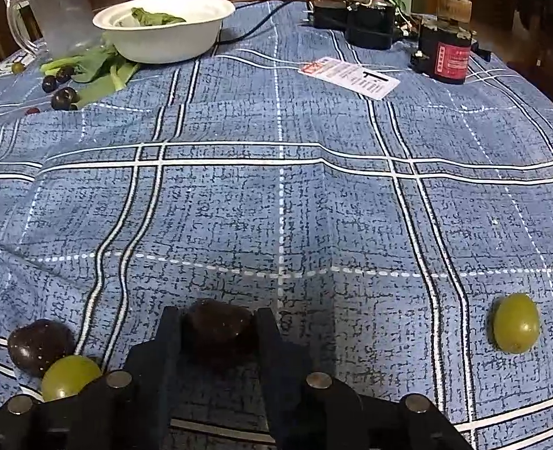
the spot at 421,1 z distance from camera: 86 centimeters.
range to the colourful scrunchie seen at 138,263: Not in frame.
